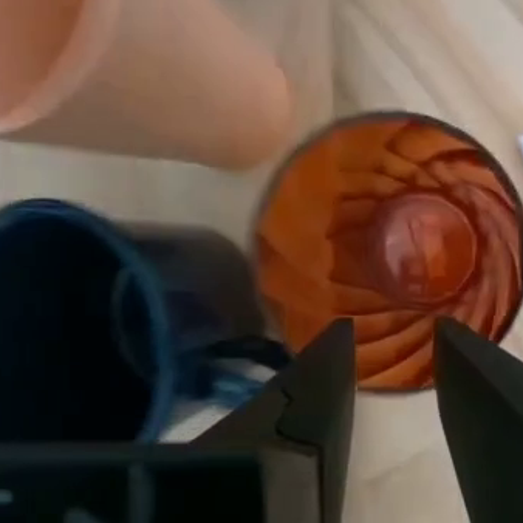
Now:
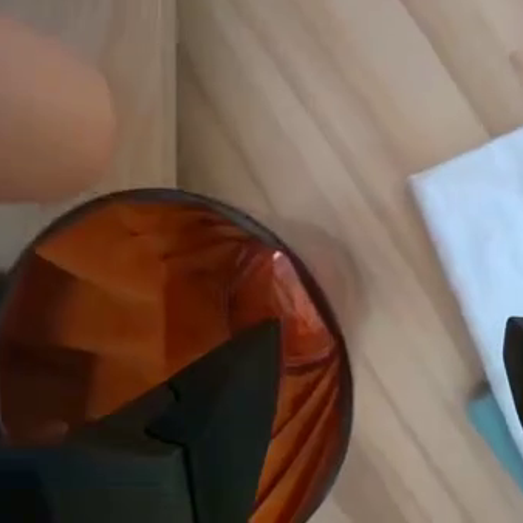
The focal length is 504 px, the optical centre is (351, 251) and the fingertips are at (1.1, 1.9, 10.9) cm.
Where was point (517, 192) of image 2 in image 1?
out of view
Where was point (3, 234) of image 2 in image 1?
[196, 192]
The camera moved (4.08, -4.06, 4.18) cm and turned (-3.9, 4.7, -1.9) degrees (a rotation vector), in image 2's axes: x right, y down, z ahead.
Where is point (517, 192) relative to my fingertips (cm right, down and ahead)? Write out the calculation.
Same point in image 1: out of view, so can't triangulate
Estimated depth ~ 20.2 cm
Right of the camera = (x - centre x) * depth / focal length = (517 - 351) * 20.2 / 504 = 6.7 cm
Down from the camera = (y - centre y) * depth / focal length = (192 - 251) * 20.2 / 504 = -2.4 cm
Offset = (right, down, depth) - fingertips = (6.7, -2.4, 20.2) - (1.1, 1.9, 10.9) = (5.6, -4.3, 9.3) cm
Between the fingers? no
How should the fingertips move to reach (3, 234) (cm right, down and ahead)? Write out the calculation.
Same point in image 1: (196, 192)
Lens distortion: small
With the camera's turn undone = (196, 192) rotated by (3.9, -4.7, 1.9) degrees = (150, 149)
Shift in x = 150 - 3 = 147 px
Pixels from centre = 150 - 351 = -201 px
Depth = (focal length * move right - pixels from centre * move ahead) / shift = (504 * 4.08 - (-201) * 4.18) / 147 = (2056.32 - (-840.18)) / 147 = 2896.5 / 147 = 19.7 cm
Right of the camera ~ -13.8 cm
Down from the camera ~ -0.7 cm
Offset = (right, down, depth) - fingertips = (-13.8, -0.7, 19.7) - (1.1, 1.9, 10.9) = (-14.9, -2.6, 8.8) cm
Between the fingers? no
